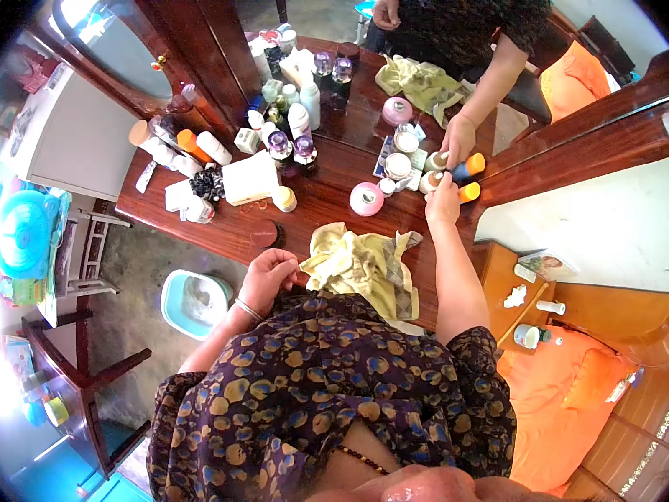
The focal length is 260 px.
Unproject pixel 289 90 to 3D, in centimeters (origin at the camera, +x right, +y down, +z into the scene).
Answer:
(-11.0, -39.5, 53.6)

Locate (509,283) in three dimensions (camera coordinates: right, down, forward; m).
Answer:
(0.735, 0.126, 0.892)

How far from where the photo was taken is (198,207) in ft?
1.787

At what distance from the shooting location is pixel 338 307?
0.342m

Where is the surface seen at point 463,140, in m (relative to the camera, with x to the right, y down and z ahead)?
(0.304, -0.267, 0.518)

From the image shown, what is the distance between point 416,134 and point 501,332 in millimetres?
870

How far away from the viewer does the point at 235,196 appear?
567 mm

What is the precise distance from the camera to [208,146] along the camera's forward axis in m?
0.509

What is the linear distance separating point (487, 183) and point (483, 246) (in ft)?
1.577

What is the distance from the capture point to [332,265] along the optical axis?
574 mm

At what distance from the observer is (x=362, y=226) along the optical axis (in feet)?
2.180

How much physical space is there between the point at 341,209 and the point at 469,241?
35.4 centimetres

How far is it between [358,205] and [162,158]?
21.04 inches

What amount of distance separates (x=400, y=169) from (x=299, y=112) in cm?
26.2

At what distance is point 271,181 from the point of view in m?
0.561

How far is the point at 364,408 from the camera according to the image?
184mm

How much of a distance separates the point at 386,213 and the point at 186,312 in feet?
3.874

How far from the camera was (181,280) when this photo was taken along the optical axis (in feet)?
4.026
